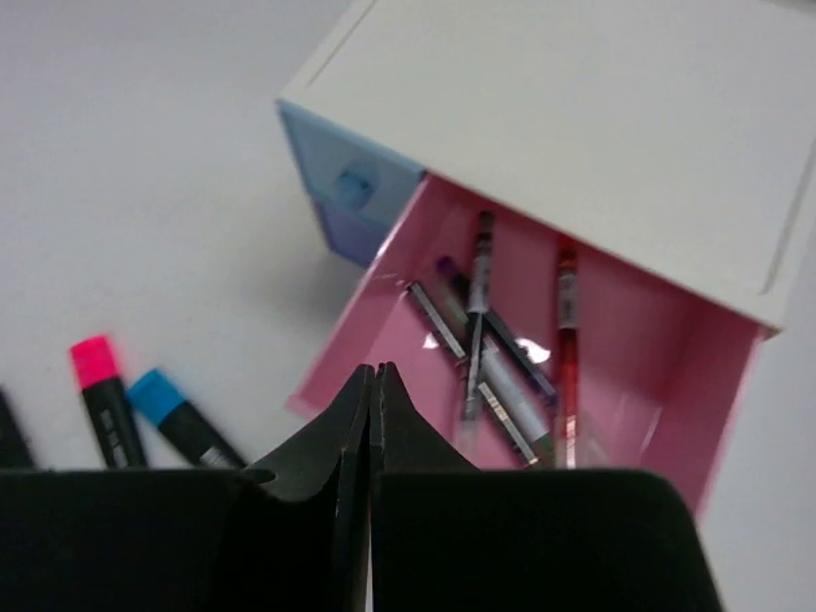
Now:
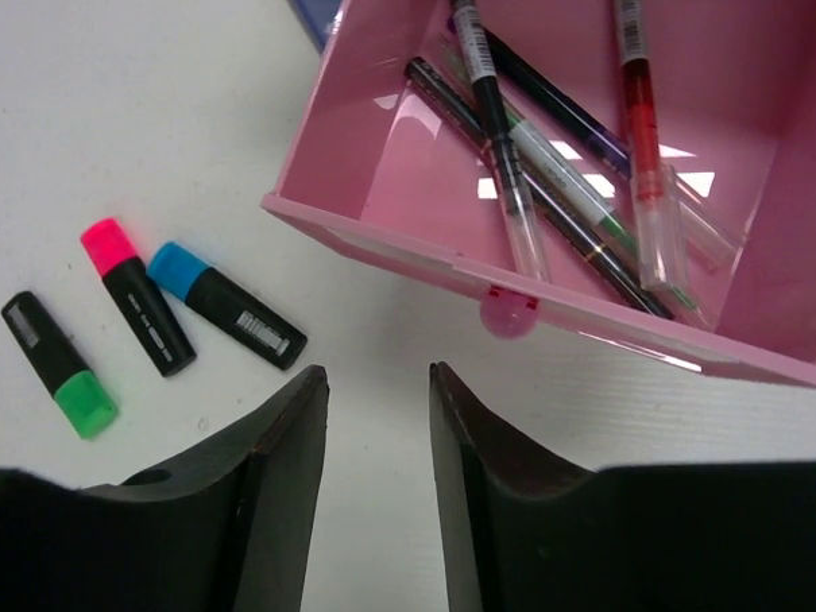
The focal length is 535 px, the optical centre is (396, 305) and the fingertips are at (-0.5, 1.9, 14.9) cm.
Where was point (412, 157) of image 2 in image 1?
[397, 357]
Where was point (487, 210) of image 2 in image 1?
[446, 411]
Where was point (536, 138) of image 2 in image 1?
[499, 364]
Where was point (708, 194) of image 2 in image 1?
[610, 437]
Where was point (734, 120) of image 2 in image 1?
[634, 383]
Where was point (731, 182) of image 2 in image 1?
[627, 432]
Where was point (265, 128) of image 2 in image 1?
[262, 287]
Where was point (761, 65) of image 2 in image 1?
[653, 346]
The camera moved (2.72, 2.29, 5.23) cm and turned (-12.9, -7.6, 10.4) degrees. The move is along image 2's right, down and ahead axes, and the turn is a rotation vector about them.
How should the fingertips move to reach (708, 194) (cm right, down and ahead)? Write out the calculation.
Same point in image 1: (610, 437)
Lens distortion: small
Corrected for the turn = (610, 437) rotated by (12.9, 7.6, -10.4) degrees = (702, 270)
Disparity in y = 270 - 194 = 76 px
Pixels from centre = 270 - 305 = -35 px
Depth = (focal length * move down - pixels from centre * move ahead) / disparity = (535 * 2.29 - (-35) * 5.23) / 76 = (1225.15 - (-183.05)) / 76 = 1408.2 / 76 = 18.5 cm
Right of the camera ~ 10.9 cm
Down from the camera ~ -3.9 cm
From the fingertips = (right, down, depth) - fingertips = (10.9, -3.9, 18.5) - (-0.5, 1.9, 14.9) = (11.4, -5.8, 3.6) cm
Would closing now pinch that exact spot? no
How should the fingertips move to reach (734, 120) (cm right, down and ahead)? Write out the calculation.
Same point in image 1: (634, 383)
Lens distortion: small
Corrected for the turn = (634, 383) rotated by (12.9, 7.6, -10.4) degrees = (725, 209)
Disparity in y = 209 - 120 = 89 px
Pixels from centre = 209 - 305 = -96 px
Depth = (focal length * move down - pixels from centre * move ahead) / disparity = (535 * 2.29 - (-96) * 5.23) / 89 = (1225.15 - (-502.08)) / 89 = 1727.23 / 89 = 19.4 cm
Right of the camera ~ 12.4 cm
Down from the camera ~ -6.8 cm
From the fingertips = (right, down, depth) - fingertips = (12.4, -6.8, 19.4) - (-0.5, 1.9, 14.9) = (12.9, -8.7, 4.5) cm
Would closing now pinch that exact spot? no
